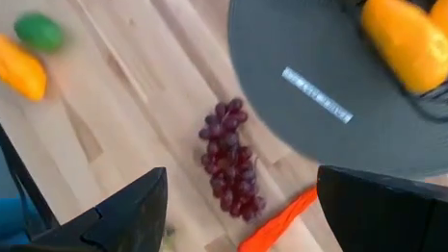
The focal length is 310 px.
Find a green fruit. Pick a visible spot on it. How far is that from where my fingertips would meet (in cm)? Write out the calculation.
Where the fingertips would meet: at (245, 178), depth ≈ 10.9 cm
Green fruit: at (39, 32), depth ≈ 42.8 cm
Ahead = object depth − fingertip depth = 42.8 − 10.9 = 31.9 cm
Right of the fingertips ≈ -25.5 cm
Down from the fingertips ≈ -14.8 cm
Total distance = √(ahead² + right² + down²) = √(31.9² + (-25.5)² + (-14.8)²) = 43.4 cm
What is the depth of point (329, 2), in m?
0.37
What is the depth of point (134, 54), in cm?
43.8
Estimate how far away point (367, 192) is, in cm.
7.6
